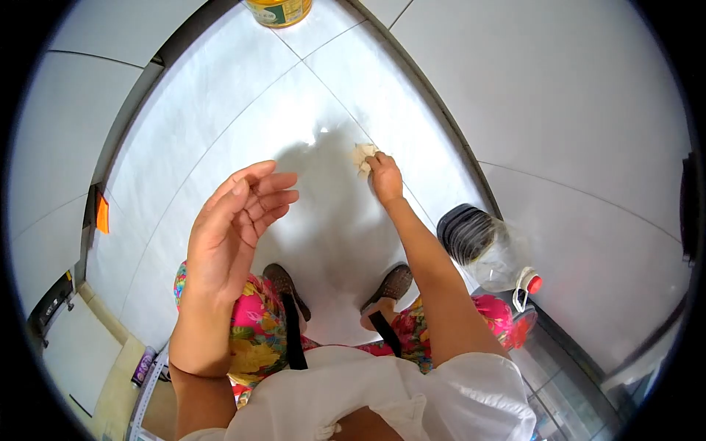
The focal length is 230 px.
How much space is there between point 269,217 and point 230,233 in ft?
0.168

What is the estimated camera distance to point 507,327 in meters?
0.301

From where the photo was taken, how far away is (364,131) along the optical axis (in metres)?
0.563

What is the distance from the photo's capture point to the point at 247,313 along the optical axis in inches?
11.74

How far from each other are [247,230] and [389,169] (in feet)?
1.202

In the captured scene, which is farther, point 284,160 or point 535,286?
point 284,160

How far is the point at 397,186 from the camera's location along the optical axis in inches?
20.23

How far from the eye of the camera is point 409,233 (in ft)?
1.436

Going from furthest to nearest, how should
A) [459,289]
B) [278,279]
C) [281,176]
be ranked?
[278,279] → [459,289] → [281,176]

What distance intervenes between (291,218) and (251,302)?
326 mm

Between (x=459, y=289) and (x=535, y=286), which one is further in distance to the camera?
(x=535, y=286)

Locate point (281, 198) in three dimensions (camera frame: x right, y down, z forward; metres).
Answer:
(-0.076, -0.011, 0.228)

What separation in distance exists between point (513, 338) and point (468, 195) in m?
0.542

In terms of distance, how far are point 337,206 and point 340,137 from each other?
0.607 feet

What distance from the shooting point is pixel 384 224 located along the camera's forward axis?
0.649m

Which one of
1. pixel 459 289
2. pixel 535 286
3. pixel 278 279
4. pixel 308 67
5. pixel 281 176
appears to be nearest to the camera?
pixel 281 176

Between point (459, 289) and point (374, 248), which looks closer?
point (459, 289)

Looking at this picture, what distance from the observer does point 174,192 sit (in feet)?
1.694

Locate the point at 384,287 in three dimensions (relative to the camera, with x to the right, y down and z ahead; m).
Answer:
(0.100, 0.253, 0.689)

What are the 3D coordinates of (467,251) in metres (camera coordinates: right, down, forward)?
(0.292, 0.111, 0.520)

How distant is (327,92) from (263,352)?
1.923 ft

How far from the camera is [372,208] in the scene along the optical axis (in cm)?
62.9

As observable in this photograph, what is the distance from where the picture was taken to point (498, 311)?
0.326 meters
